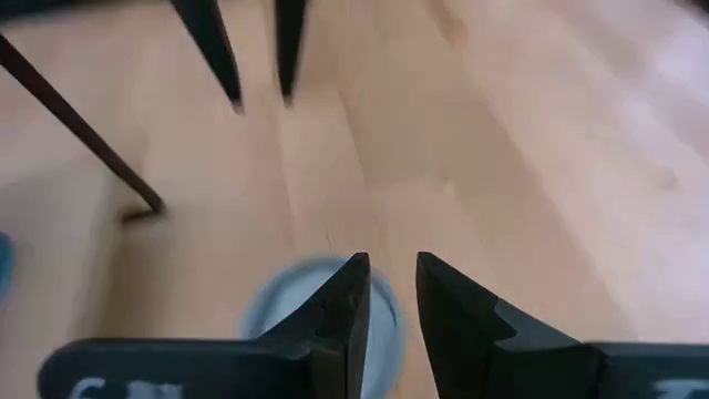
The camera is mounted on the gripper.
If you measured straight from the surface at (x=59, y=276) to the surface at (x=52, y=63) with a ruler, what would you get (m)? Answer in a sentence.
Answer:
In the real scene, the surface at (x=59, y=276) and the surface at (x=52, y=63) are separated by 0.286 metres, point to point.
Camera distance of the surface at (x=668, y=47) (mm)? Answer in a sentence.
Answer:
The camera sees the surface at (x=668, y=47) at a depth of 257 millimetres.
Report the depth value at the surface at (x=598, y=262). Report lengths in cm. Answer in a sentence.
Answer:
The z-distance from the camera to the surface at (x=598, y=262) is 17.5 centimetres.
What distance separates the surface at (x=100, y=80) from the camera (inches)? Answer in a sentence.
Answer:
In this image, the depth of the surface at (x=100, y=80) is roughly 12.0 inches.
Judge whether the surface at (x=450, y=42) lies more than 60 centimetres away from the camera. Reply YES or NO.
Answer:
NO.
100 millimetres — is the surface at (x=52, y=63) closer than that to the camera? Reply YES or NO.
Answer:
NO.
